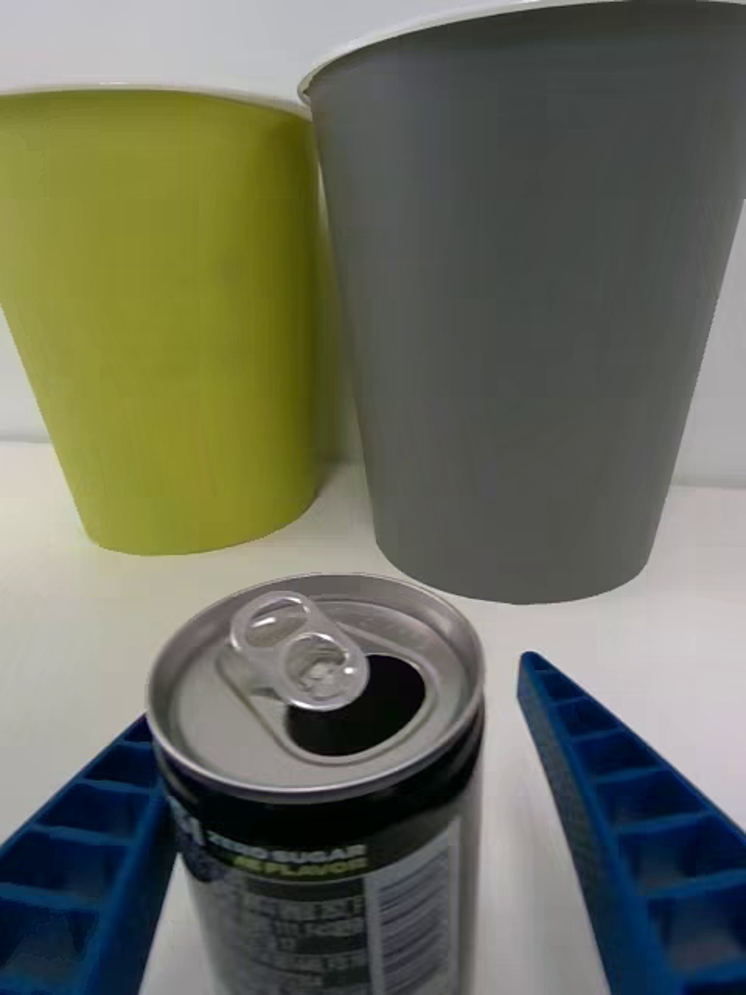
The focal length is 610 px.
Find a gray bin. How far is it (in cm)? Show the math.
Position in the image: (529, 268)
Endpoints: (522, 13), (579, 596)
Size in pixels = √((579 − 522)² + (596 − 13)²) = 586 px
True size ≈ 22.9 cm
Distance from the camera = focal length × true size ÷ size in pixels = 610 × 22.9 ÷ 586 = 23.8 cm
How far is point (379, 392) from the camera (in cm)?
28.5
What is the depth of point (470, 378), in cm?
25.2
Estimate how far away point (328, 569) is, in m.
0.332
